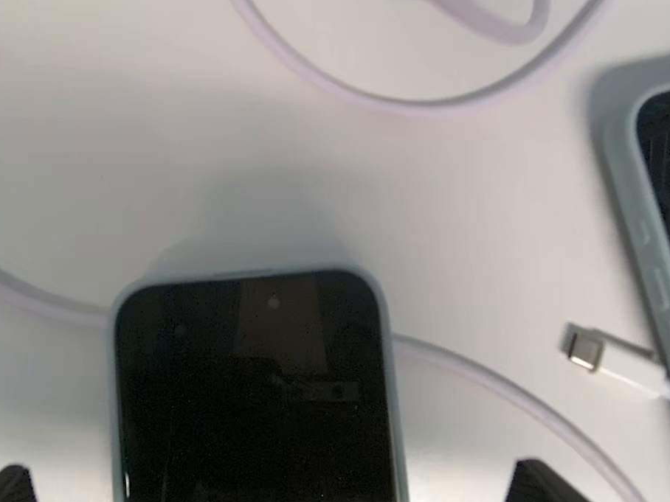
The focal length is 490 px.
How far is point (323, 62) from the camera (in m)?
0.148
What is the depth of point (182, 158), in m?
0.144
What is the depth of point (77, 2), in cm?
15.0
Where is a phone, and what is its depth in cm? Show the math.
Position in the image: (260, 481)
Endpoints: (117, 447), (397, 432)
Apparent size = sqrt((397 - 117)^2 + (447 - 432)^2) = 280 px
Real size ≈ 6.9 cm
Distance from the camera = focal length * real size / apparent size = 490 * 6.9 / 280 = 12.1 cm
